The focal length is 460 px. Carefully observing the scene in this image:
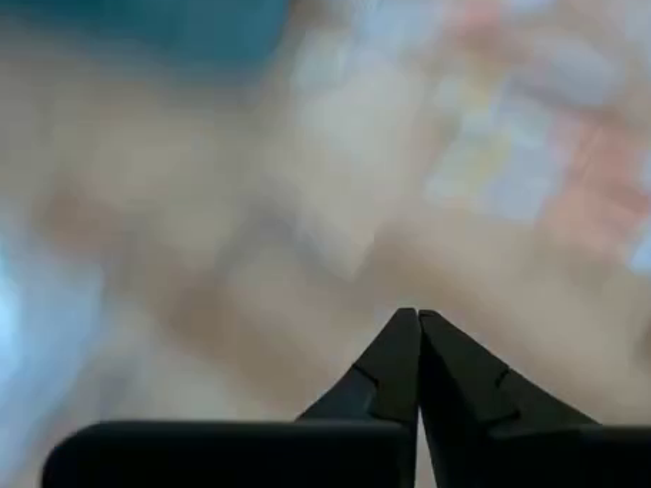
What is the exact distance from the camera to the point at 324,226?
0.253 m

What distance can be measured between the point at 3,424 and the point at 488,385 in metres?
0.273

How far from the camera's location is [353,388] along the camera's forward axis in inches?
2.64

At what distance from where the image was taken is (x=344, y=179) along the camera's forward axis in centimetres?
25.3

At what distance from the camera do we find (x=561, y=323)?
9.77 inches

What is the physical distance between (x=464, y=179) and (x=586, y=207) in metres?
0.072

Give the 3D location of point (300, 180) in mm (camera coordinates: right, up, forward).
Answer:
(-13, 34, 253)

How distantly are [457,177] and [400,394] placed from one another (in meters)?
0.205

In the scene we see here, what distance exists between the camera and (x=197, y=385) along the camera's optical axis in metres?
0.253

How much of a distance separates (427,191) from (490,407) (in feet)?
0.659

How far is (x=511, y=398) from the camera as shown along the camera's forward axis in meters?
0.062

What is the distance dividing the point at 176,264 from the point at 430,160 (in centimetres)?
14.7

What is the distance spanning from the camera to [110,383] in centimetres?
25.4

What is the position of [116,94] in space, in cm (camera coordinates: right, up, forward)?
(-10.8, 7.8, 25.6)

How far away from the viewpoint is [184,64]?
255 millimetres

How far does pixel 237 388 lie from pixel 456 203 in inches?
6.08

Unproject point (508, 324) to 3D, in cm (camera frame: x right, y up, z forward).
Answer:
(10.2, -4.5, 24.9)

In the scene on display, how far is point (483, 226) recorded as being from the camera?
9.86 inches
